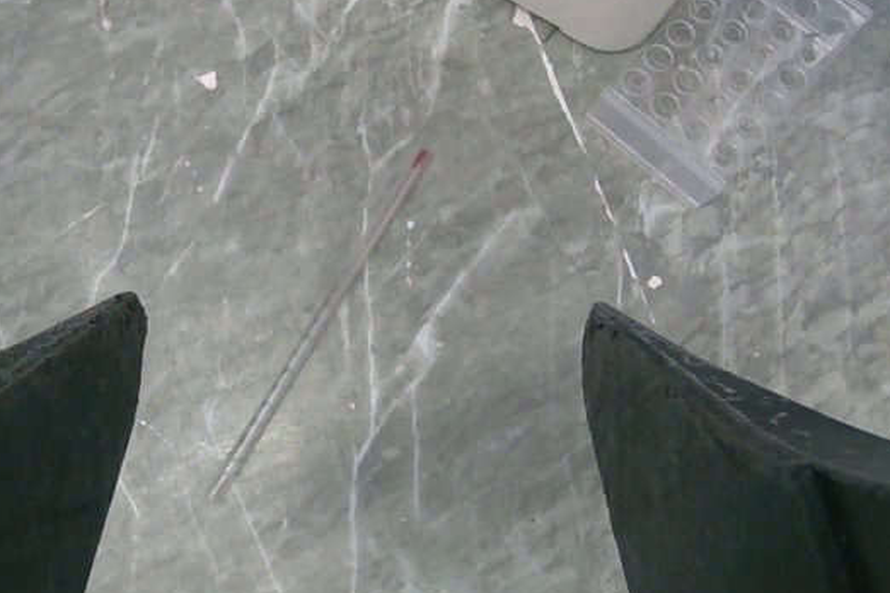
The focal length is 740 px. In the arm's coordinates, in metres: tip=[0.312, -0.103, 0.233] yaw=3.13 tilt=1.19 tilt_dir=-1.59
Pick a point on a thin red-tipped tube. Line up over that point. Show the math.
Thin red-tipped tube: pixel (242, 450)
Spot straight below the gripper: (375, 396)
Error right in the image ≈ -0.064 m
Error up in the image ≈ -0.027 m
Image right, in the arm's axes = (cos(yaw), sin(yaw)) = (cos(3.13), sin(3.13)) = (-1.000, 0.012)
Image up, in the arm's axes = (-sin(yaw), cos(yaw)) = (-0.012, -1.000)
Move = error right × image right + error up × image up = -0.064 × (-1.000, 0.012) + (-0.027) × (-0.012, -1.000) = (0.064, 0.026) m
New position = tip + move = (0.312, -0.103) + (0.064, 0.026) = (0.376, -0.077) m
Length of the move = √(0.064² + 0.026²) = 0.069 m
Already lined up (within 0.02 m)? 0.069 ≥ 0.02, so no
